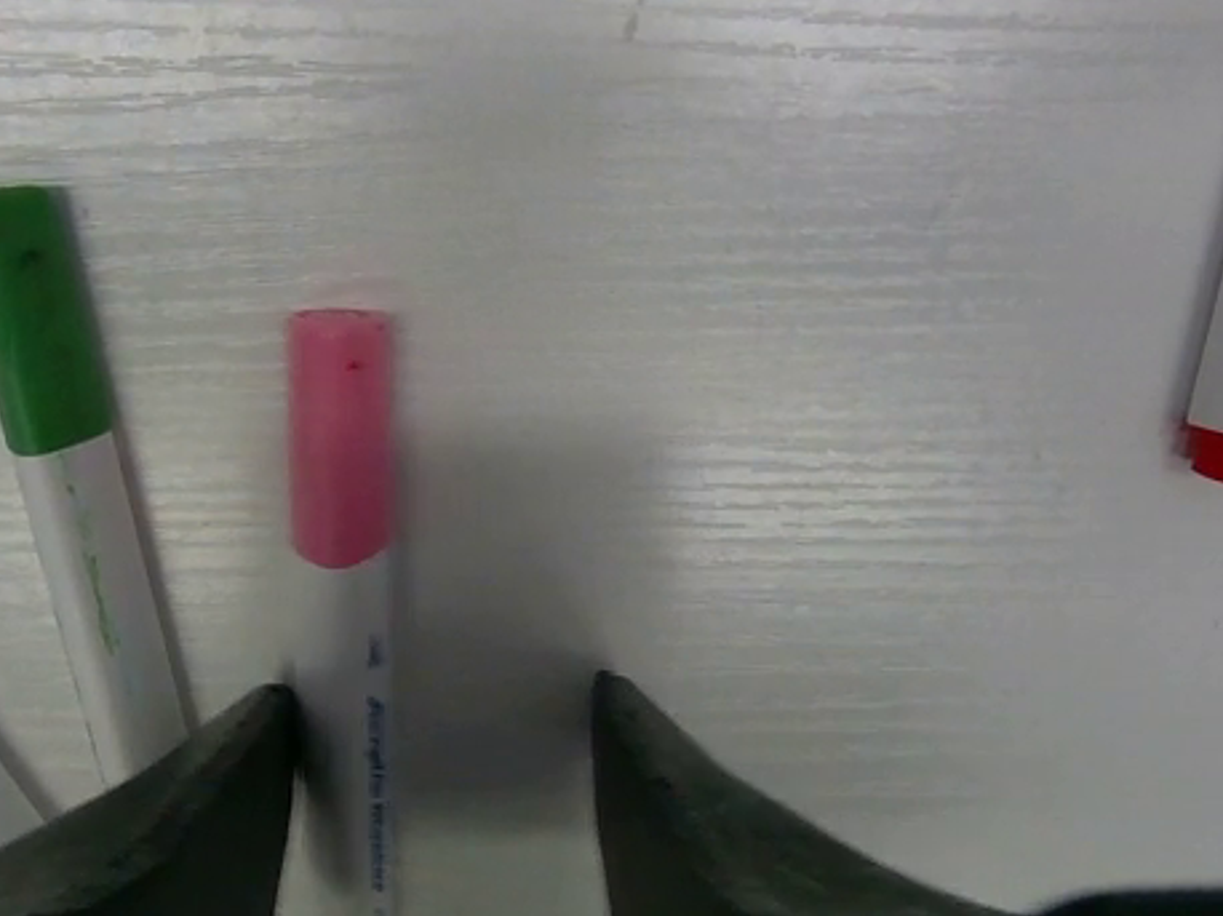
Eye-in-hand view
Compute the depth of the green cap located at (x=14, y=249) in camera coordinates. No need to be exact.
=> Roughly 122 mm
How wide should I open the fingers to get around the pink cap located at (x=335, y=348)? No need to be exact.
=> Roughly 12 mm
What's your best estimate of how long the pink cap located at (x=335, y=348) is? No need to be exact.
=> Roughly 32 mm
